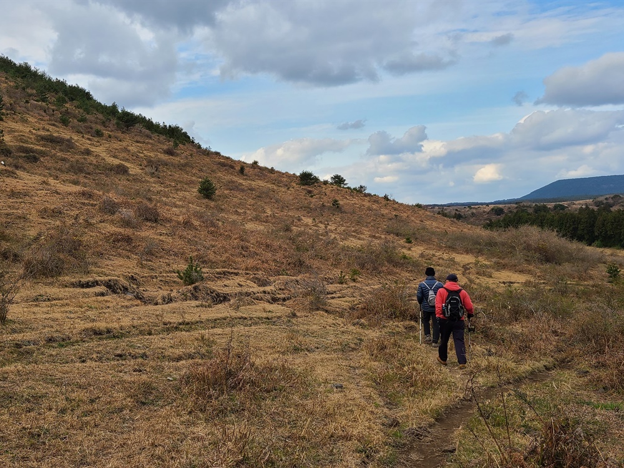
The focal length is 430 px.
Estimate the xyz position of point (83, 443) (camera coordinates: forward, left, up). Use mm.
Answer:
(4313, 2410, -2212)

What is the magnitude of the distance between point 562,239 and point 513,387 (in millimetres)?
22714

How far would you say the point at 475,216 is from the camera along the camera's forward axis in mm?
82577

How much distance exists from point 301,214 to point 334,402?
74.4ft

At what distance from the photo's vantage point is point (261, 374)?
6423 millimetres

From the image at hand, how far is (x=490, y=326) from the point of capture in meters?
10.9

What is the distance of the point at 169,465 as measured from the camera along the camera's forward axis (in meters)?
4.12

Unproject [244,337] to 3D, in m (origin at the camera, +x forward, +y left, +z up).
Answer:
(8.66, 1.40, -2.12)

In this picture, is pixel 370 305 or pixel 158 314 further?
pixel 370 305

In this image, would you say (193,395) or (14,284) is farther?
(14,284)

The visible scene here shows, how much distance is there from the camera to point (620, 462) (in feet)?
15.0

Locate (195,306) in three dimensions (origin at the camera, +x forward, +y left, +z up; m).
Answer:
(10.24, 2.86, -1.77)

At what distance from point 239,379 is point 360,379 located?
2.29m

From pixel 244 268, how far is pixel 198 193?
12253mm

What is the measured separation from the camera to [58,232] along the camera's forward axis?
12158 millimetres

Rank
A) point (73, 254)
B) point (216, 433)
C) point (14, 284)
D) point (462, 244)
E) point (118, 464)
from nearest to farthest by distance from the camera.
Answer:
point (118, 464)
point (216, 433)
point (14, 284)
point (73, 254)
point (462, 244)

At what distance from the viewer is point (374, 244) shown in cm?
2280

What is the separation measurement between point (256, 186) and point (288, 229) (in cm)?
1226

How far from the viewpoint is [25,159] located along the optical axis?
1984 cm

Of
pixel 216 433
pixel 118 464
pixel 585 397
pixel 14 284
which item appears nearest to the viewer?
pixel 118 464

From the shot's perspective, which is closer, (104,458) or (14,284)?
(104,458)

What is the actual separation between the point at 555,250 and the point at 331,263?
51.5 ft

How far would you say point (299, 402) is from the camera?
5.95 metres
